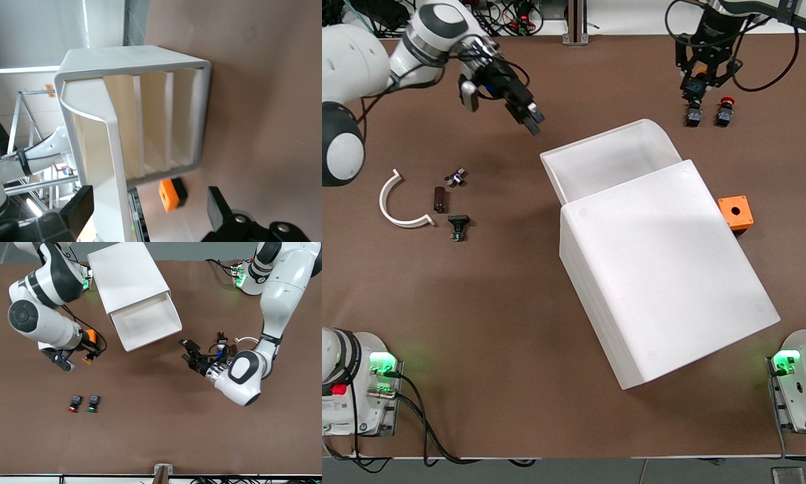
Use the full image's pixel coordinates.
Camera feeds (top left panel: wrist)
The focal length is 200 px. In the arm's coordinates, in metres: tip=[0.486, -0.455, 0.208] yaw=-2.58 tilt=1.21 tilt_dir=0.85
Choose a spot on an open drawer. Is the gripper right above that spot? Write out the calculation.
Open drawer: pixel (113, 151)
Spot straight below the gripper: (313, 149)
Gap right in the image ~ -0.083 m
Gap up in the image ~ 0.007 m
Image right, in the arm's axes = (cos(yaw), sin(yaw)) = (cos(-2.58), sin(-2.58)) = (-0.846, -0.533)
Image up, in the arm's axes = (-sin(yaw), cos(yaw)) = (0.533, -0.846)
Move = gap right * image right + gap up * image up = -0.083 * (-0.846, -0.533) + 0.007 * (0.533, -0.846) = (0.074, 0.038) m
Goal = tip + move = (0.486, -0.455) + (0.074, 0.038) = (0.560, -0.417) m
Distance to move = sqrt(0.074**2 + 0.038**2) = 0.083 m
Lined up (within 0.02 m)? 0.083 >= 0.02, so no
